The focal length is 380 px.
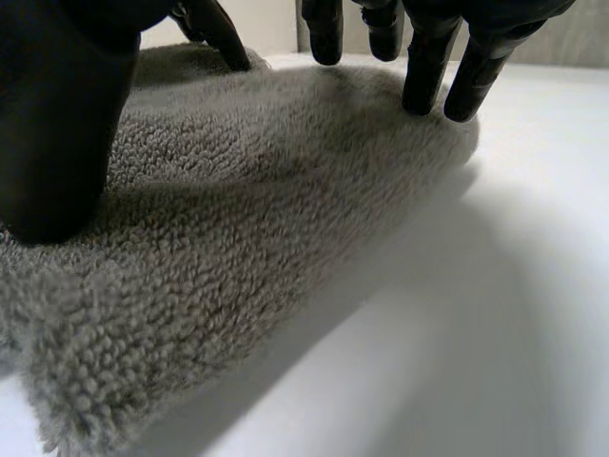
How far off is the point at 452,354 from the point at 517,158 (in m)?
0.196

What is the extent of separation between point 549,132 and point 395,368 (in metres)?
0.282

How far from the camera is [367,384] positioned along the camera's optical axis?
5.56 inches

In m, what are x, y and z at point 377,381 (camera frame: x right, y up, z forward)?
(0.029, -0.059, 0.142)

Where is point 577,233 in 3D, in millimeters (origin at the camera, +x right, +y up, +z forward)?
(148, -4, 199)

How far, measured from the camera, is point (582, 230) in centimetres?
20.1

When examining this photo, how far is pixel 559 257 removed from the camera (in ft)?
0.609

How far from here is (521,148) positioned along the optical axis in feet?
0.971

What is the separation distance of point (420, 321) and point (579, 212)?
13.0cm

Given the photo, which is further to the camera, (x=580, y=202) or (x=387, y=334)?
(x=580, y=202)

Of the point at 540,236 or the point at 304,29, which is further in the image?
the point at 304,29

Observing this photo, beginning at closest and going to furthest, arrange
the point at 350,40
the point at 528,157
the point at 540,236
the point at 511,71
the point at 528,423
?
the point at 528,423
the point at 540,236
the point at 528,157
the point at 511,71
the point at 350,40

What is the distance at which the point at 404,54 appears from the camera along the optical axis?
73.3 centimetres

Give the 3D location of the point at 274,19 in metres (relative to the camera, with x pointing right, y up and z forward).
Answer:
(-0.060, 0.462, 0.836)

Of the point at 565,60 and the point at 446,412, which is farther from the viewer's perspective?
the point at 565,60

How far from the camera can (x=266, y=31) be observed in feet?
2.730

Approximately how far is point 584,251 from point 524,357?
81 mm

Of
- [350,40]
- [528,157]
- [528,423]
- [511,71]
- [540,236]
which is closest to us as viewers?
[528,423]

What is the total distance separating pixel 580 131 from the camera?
0.315 metres

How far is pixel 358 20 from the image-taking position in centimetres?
78.1

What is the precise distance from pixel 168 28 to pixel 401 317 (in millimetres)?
717

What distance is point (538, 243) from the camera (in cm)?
19.6

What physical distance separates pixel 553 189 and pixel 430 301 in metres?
0.135
